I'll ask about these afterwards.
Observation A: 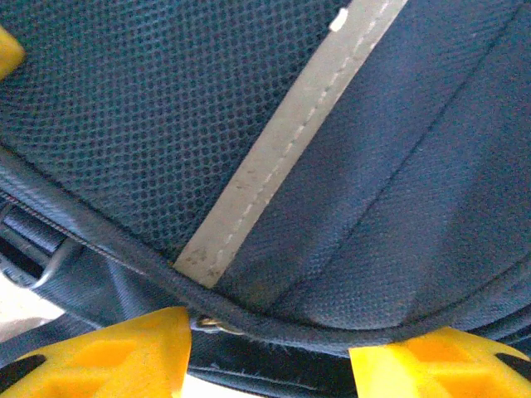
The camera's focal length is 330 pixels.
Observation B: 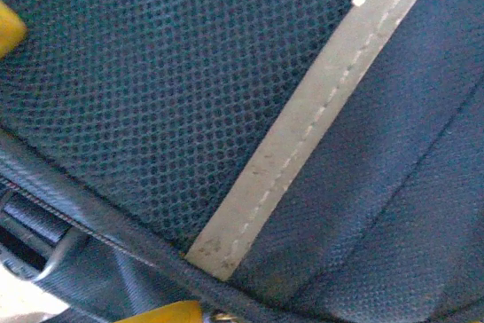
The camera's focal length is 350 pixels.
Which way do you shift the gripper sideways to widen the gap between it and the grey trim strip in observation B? left
